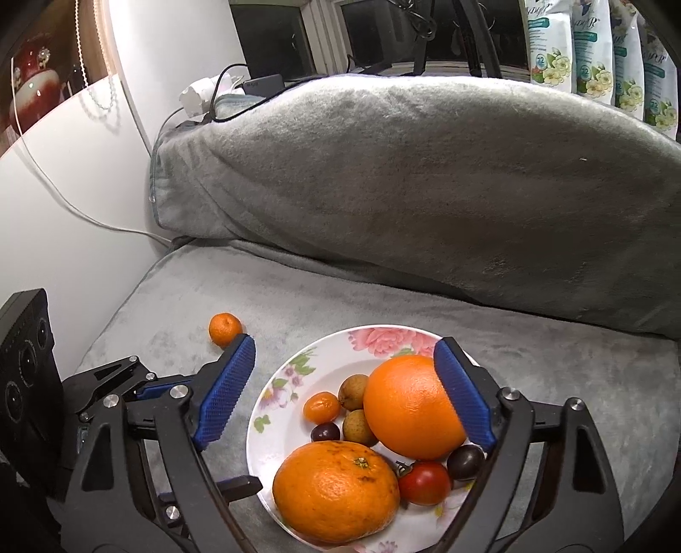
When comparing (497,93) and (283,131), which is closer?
(497,93)

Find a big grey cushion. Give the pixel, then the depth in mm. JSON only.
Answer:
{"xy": [426, 179], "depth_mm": 168}

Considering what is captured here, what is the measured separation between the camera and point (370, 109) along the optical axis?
0.519 feet

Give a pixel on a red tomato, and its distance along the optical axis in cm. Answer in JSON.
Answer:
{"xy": [424, 483], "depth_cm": 10.7}

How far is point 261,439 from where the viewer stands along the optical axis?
0.16 metres

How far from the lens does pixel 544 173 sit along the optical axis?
0.12m

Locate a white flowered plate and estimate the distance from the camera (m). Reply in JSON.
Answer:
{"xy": [273, 409], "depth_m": 0.175}

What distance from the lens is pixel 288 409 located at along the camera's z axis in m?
0.18

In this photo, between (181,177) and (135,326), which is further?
(181,177)

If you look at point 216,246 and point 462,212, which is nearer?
point 462,212

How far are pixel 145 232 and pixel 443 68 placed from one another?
3.136 feet

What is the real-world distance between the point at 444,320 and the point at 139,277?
0.52 metres

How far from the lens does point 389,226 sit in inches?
8.34

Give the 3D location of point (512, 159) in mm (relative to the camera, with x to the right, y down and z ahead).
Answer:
(109, -70, 132)

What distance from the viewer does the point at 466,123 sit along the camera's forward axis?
0.438 feet

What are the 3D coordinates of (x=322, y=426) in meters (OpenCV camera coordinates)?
(-0.014, 0.114, 0.163)

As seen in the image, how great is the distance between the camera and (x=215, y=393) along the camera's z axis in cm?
7.3

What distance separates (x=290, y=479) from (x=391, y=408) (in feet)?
0.23

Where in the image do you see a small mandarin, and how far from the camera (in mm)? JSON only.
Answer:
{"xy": [321, 407], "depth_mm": 171}

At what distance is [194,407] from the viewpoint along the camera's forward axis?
0.07 meters

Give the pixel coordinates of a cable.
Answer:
[68,204]

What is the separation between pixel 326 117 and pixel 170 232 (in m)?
0.43
